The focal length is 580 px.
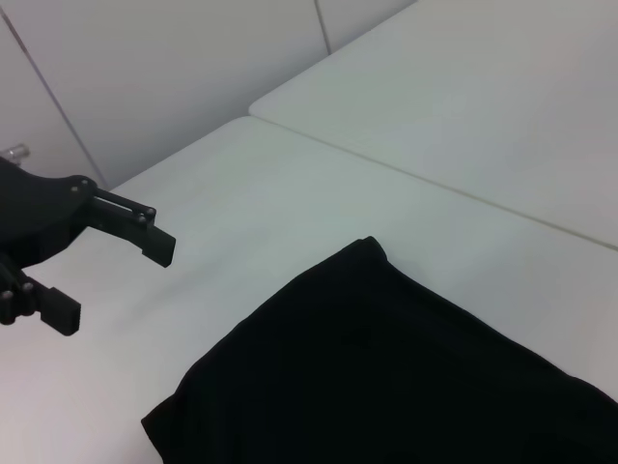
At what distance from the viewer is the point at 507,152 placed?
562 millimetres

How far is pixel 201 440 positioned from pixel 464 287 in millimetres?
220

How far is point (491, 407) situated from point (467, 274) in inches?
4.74

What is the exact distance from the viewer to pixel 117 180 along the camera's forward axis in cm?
80.4

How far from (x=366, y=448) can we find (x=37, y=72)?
586mm

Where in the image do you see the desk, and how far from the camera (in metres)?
(463, 116), 0.636 metres

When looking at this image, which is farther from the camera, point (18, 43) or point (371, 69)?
point (371, 69)

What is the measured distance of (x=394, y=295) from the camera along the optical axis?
0.45m

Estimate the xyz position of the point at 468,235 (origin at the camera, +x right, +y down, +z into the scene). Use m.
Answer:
(0.128, 0.001, 0.487)

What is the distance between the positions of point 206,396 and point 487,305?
0.707 feet

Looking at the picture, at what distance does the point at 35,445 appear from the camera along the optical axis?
0.45 meters

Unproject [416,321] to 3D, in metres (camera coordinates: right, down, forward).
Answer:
(0.074, 0.063, 0.423)

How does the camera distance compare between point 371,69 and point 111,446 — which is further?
point 371,69

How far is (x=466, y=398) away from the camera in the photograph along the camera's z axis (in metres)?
0.37

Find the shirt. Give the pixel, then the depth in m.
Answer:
(406, 378), 0.393 m

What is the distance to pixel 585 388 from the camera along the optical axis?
34.6cm

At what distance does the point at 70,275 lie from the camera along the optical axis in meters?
0.62

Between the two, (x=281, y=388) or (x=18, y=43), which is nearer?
(x=281, y=388)

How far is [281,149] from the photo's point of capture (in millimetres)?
705
